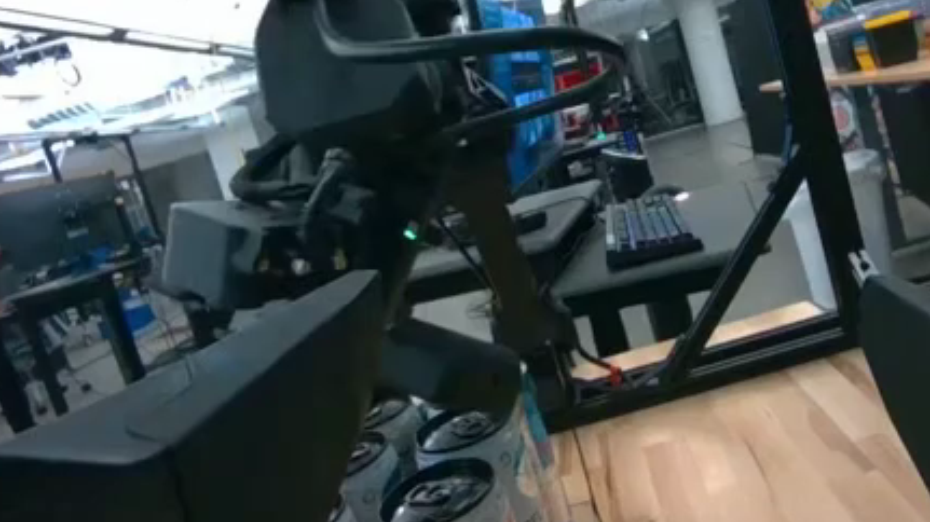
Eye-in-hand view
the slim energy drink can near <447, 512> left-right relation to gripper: Left.
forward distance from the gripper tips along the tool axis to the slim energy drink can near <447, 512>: 5.5 in.
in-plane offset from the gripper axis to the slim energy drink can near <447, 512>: Left 2.4 in, down 7.3 in.
